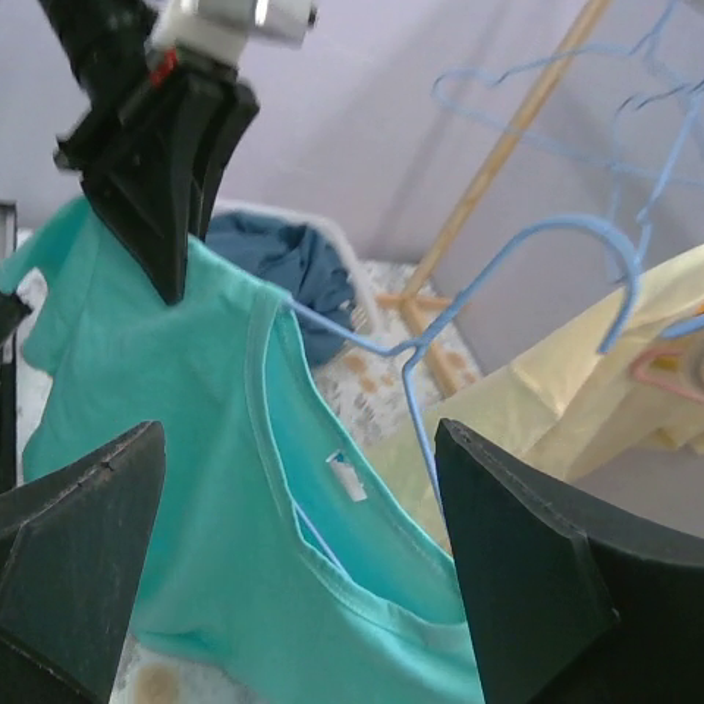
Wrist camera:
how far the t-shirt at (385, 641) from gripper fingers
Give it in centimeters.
Approx. 19.6 cm

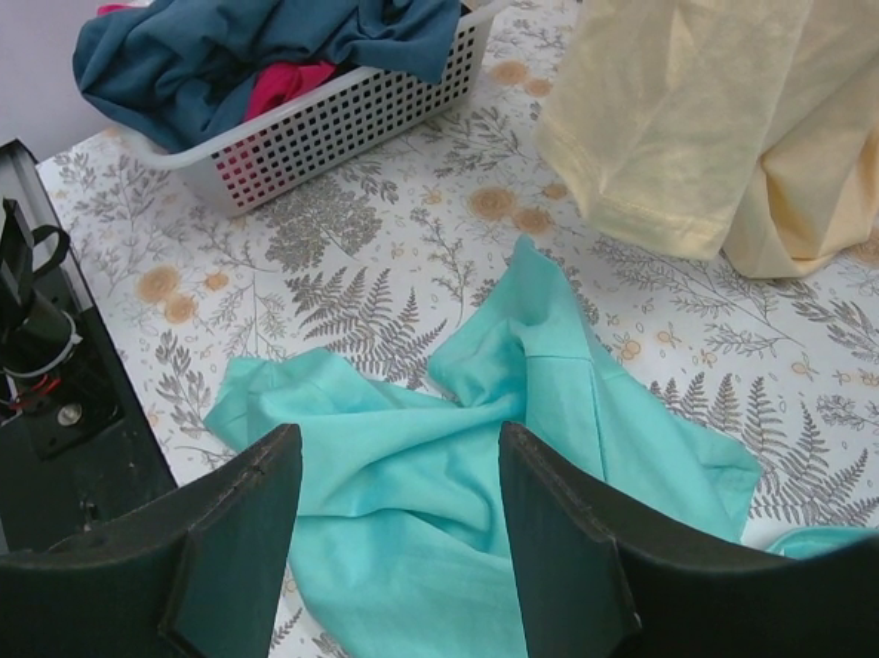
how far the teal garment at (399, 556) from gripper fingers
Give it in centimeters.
Approx. 20.1 cm

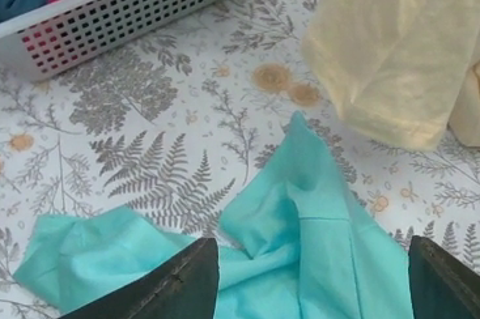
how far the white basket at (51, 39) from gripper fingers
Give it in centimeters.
Approx. 42.9 cm

